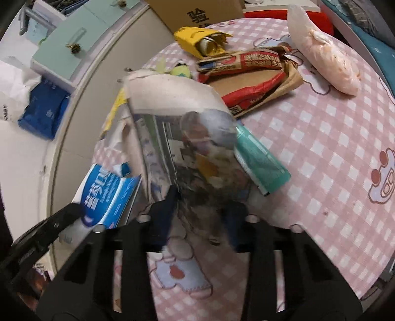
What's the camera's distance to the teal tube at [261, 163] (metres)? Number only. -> 0.129
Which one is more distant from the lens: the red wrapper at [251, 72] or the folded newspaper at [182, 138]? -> red wrapper
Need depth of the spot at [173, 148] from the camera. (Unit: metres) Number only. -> 0.107
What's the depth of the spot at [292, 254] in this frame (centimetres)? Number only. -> 5.3
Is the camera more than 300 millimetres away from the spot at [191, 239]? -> No
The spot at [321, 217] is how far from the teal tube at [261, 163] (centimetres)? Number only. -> 8.1
